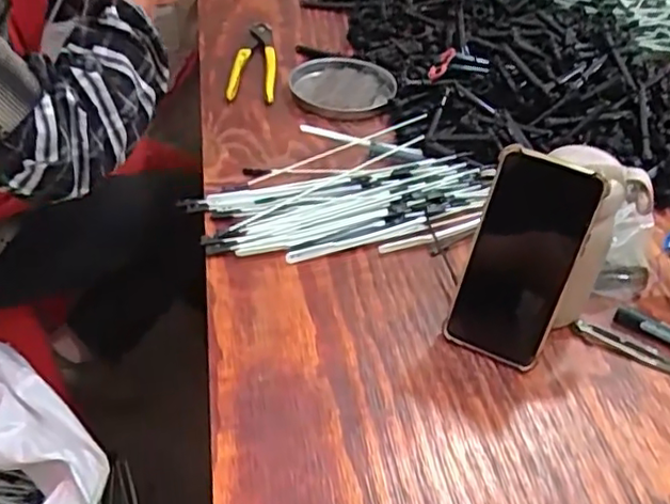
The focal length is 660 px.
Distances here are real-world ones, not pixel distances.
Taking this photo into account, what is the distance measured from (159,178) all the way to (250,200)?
0.376m

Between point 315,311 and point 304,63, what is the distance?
1.430ft

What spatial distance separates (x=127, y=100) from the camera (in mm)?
675

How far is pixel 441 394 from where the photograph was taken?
504mm

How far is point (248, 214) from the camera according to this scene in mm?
629

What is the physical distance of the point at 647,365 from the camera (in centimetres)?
54.3

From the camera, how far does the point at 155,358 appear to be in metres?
1.208

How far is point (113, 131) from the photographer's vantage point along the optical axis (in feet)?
2.231

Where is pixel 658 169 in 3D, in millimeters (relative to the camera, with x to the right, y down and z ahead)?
(356, -91, 731)

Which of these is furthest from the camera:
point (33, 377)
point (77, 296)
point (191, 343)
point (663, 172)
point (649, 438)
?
point (191, 343)

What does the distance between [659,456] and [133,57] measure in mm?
603

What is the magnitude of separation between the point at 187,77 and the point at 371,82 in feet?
2.396

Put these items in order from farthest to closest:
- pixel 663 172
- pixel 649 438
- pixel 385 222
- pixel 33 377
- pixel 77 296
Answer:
1. pixel 77 296
2. pixel 33 377
3. pixel 663 172
4. pixel 385 222
5. pixel 649 438

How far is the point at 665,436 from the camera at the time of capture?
49.6cm

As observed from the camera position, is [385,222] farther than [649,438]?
Yes

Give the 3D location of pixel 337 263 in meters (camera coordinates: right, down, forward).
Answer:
(0.002, 0.010, 0.605)

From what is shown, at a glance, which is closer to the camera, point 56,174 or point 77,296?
point 56,174

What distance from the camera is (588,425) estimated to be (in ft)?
1.628

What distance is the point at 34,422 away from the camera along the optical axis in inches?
30.66

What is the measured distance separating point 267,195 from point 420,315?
0.196 meters

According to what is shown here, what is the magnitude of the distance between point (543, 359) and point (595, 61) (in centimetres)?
43.9

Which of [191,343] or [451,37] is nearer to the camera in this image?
[451,37]

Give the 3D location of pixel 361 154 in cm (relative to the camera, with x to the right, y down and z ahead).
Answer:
(2.8, -10.5, 71.5)
